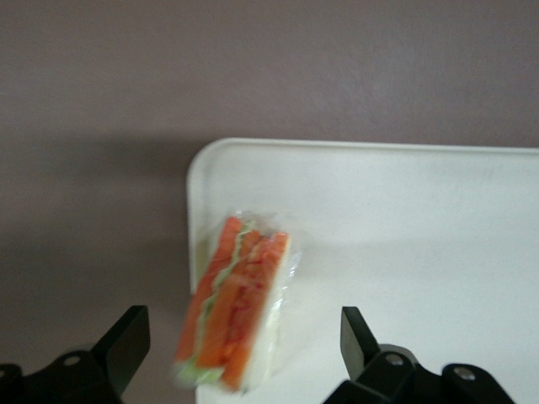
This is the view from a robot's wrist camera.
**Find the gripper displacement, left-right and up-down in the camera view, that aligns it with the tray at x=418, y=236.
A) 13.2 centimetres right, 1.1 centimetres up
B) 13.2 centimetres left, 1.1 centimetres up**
A

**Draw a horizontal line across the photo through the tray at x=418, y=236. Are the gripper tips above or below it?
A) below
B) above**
A

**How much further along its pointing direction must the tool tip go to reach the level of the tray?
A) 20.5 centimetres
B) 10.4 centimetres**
B

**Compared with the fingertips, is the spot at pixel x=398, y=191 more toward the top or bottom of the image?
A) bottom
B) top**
B

